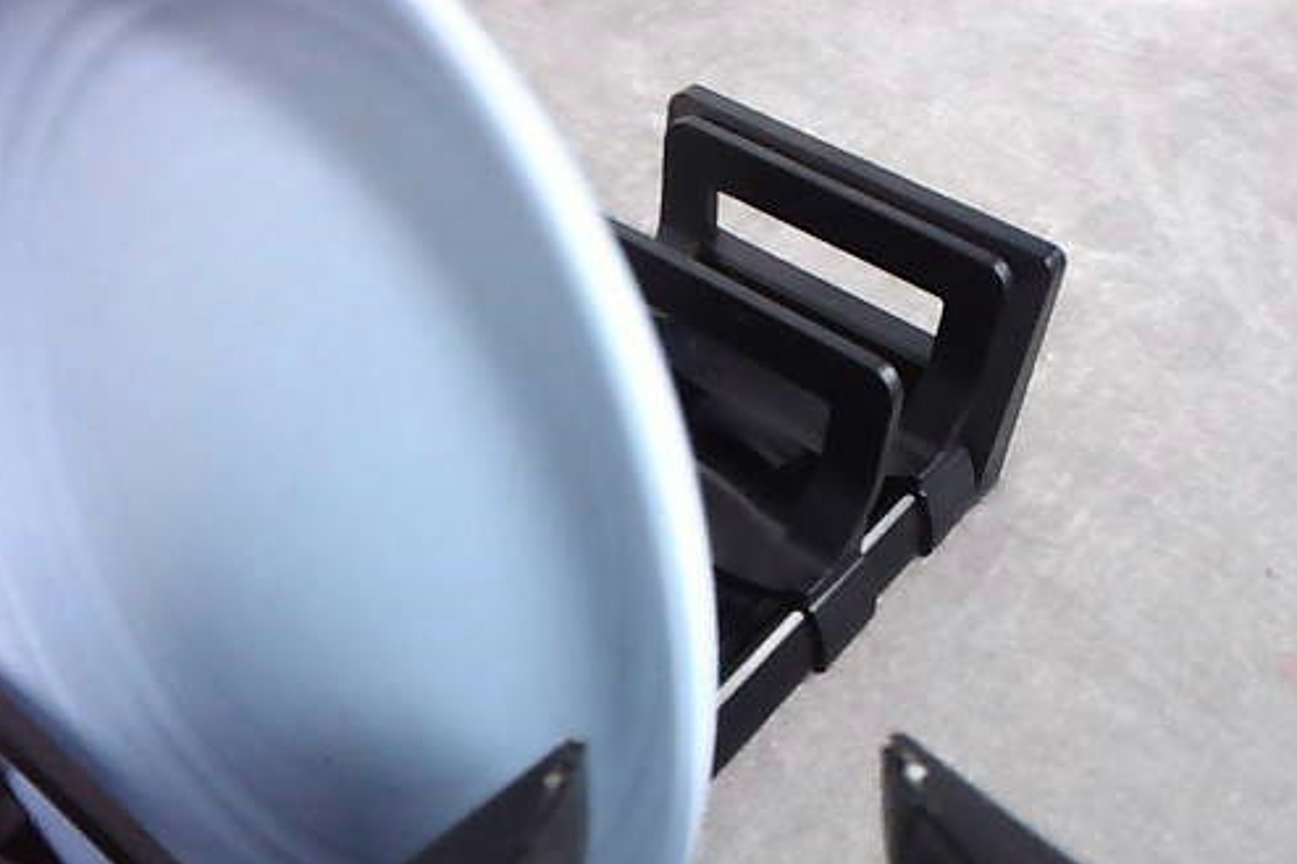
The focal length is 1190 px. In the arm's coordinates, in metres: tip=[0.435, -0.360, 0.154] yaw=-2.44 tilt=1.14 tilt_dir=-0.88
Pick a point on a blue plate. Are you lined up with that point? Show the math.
Blue plate: at (274, 432)
Spot straight below the gripper: (735, 801)
Gap right in the image ~ -0.068 m
Gap up in the image ~ 0.060 m
Image right, in the arm's axes = (cos(yaw), sin(yaw)) = (cos(-2.44), sin(-2.44)) = (-0.764, -0.645)
Image up, in the arm's axes = (-sin(yaw), cos(yaw)) = (0.645, -0.764)
Move = gap right * image right + gap up * image up = -0.068 * (-0.764, -0.645) + 0.060 * (0.645, -0.764) = (0.091, -0.002) m
Goal = tip + move = (0.435, -0.360) + (0.091, -0.002) = (0.526, -0.362) m
Distance to move = sqrt(0.091**2 + (-0.002)**2) = 0.091 m
Lined up (within 0.02 m)? 0.091 >= 0.02, so no
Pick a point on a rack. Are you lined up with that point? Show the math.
Rack: at (875, 408)
Spot straight below the gripper: (735, 801)
Gap right in the image ~ 0.032 m
Gap up in the image ~ 0.131 m
Image right, in the arm's axes = (cos(yaw), sin(yaw)) = (cos(-2.44), sin(-2.44)) = (-0.764, -0.645)
Image up, in the arm's axes = (-sin(yaw), cos(yaw)) = (0.645, -0.764)
Move = gap right * image right + gap up * image up = 0.032 * (-0.764, -0.645) + 0.131 * (0.645, -0.764) = (0.060, -0.121) m
Goal = tip + move = (0.435, -0.360) + (0.060, -0.121) = (0.495, -0.481) m
Distance to move = sqrt(0.060**2 + (-0.121)**2) = 0.135 m
Lined up (within 0.02 m)? 0.135 >= 0.02, so no
